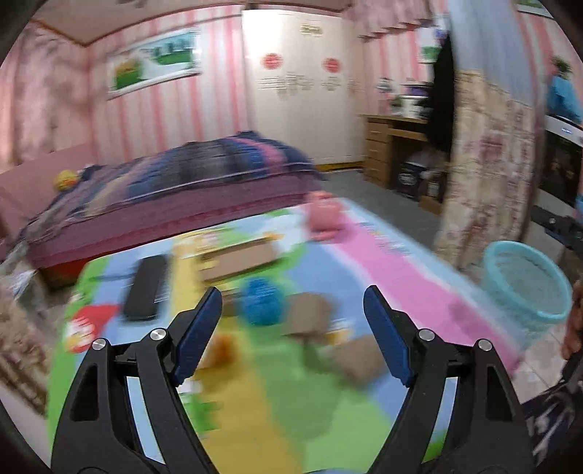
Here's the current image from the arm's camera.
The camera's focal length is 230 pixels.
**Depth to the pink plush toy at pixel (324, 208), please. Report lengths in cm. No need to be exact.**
43 centimeters from the camera.

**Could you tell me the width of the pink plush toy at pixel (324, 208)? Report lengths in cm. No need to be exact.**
About 7 centimeters across.

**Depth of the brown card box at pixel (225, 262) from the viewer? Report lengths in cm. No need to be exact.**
Approximately 39 centimeters.

